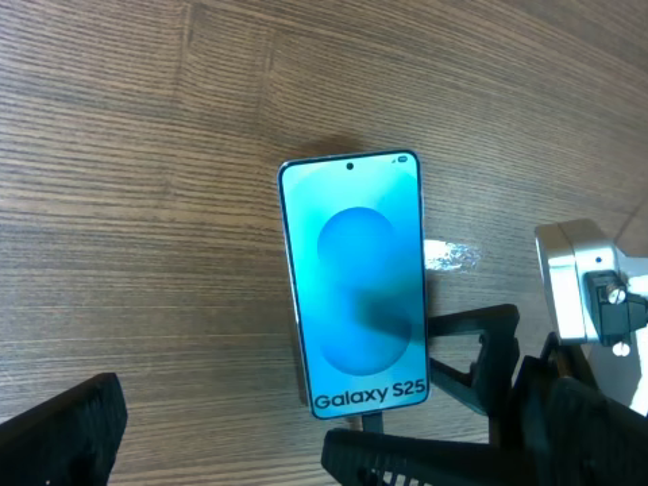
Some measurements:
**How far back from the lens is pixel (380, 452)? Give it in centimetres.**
15.7

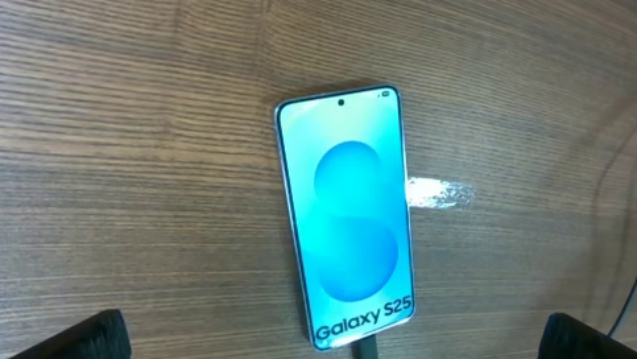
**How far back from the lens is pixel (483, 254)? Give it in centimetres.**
29.2

